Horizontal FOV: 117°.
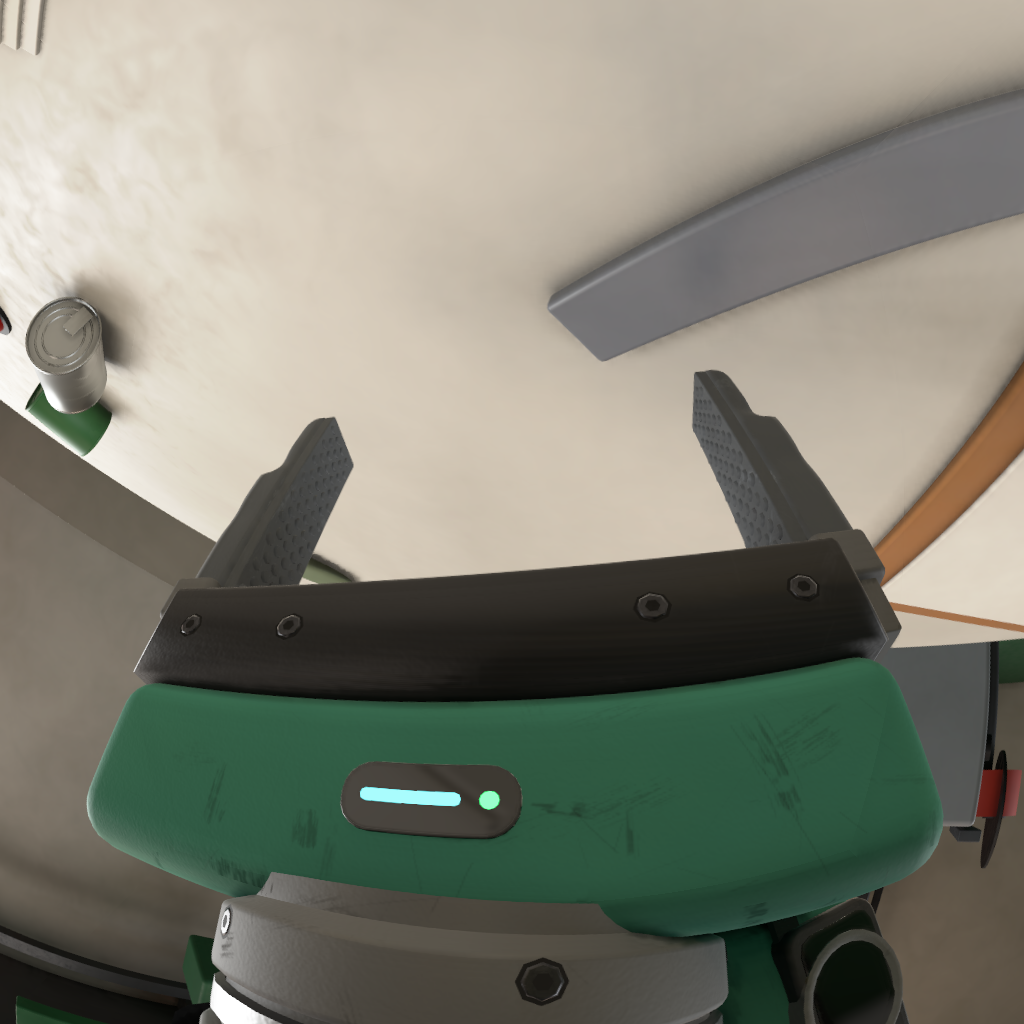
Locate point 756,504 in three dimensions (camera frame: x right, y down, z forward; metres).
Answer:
(0.051, -0.002, 0.096)

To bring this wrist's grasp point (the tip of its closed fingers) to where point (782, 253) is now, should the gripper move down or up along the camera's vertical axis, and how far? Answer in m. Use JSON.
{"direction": "up", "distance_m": 0.050}

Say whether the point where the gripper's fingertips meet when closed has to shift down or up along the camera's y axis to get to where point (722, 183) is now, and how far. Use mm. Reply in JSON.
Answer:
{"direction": "up", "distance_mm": 70}

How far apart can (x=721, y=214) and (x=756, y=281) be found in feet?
0.086

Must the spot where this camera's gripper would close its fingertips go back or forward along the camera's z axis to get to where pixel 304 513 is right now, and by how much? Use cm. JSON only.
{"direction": "back", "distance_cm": 2.2}

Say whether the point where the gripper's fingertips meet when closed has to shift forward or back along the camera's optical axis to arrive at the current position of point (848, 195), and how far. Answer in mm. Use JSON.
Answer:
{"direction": "back", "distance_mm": 54}

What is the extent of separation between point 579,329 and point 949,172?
0.142 m

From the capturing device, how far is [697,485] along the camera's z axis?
265mm

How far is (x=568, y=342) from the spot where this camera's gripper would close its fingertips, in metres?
0.072

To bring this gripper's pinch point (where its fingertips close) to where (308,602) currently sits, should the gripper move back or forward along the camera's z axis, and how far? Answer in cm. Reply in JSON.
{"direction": "back", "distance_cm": 8.0}

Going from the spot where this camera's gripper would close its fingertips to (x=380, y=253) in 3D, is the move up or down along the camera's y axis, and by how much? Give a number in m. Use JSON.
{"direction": "up", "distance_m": 0.079}

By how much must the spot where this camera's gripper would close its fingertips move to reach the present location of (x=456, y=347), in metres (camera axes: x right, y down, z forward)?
(-0.026, -0.049, 0.076)

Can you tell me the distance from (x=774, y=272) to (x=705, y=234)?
0.025 m

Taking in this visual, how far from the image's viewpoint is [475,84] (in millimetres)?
110

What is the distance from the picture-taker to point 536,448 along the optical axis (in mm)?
284

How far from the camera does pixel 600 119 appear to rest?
11.2 centimetres

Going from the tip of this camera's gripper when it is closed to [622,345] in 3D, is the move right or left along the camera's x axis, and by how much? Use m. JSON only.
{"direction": "right", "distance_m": 0.042}

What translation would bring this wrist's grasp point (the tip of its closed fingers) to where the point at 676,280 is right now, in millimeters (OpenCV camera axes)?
(54, -47, -4)

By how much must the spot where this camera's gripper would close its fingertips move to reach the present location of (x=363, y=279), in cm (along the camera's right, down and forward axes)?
(-6.6, -7.5, 5.0)

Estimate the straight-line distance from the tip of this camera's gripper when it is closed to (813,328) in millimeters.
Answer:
116
